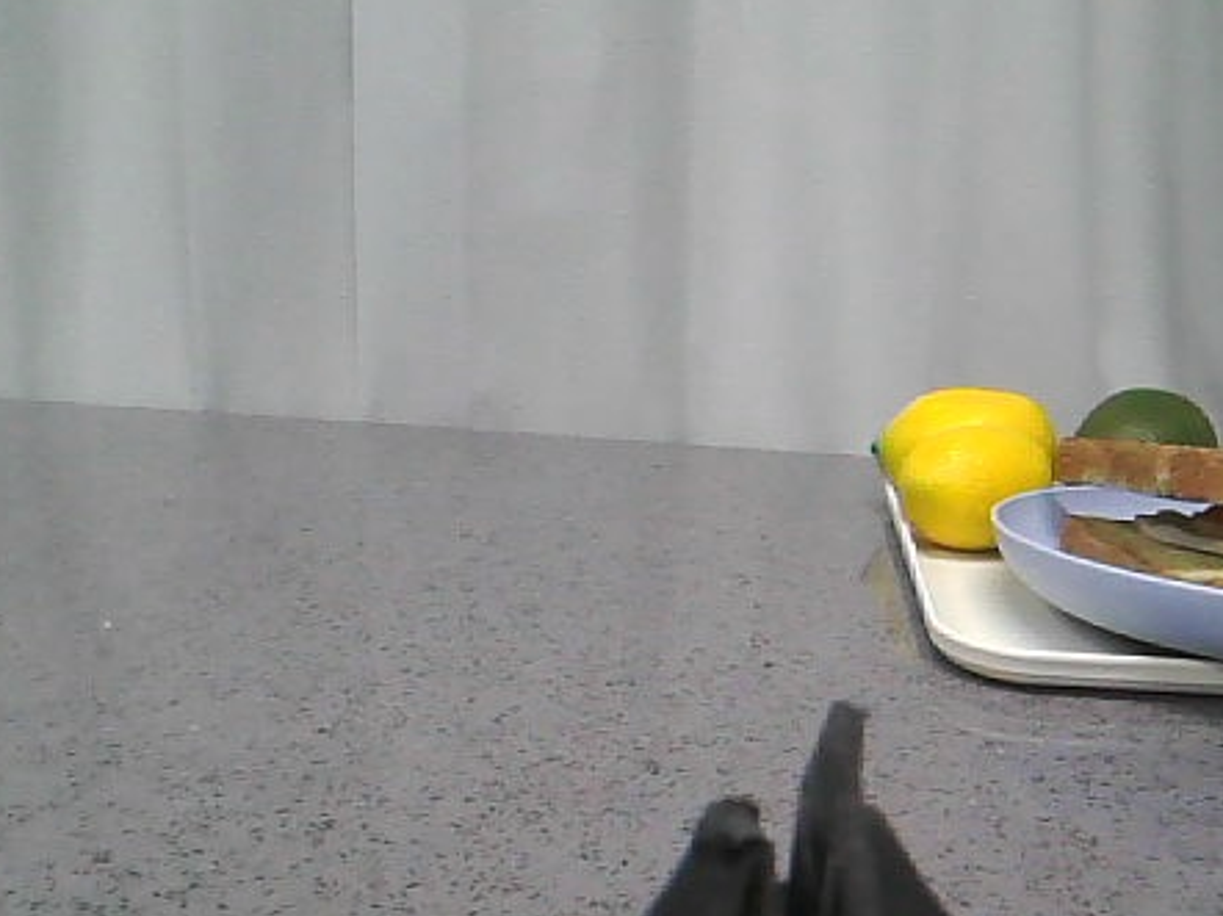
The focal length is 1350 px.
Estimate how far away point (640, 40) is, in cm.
71.3
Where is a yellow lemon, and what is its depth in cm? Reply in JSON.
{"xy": [967, 469], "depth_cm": 57.8}
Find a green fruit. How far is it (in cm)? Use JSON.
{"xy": [1149, 416], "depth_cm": 63.6}
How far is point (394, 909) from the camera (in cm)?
30.5
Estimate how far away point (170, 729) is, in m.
0.384
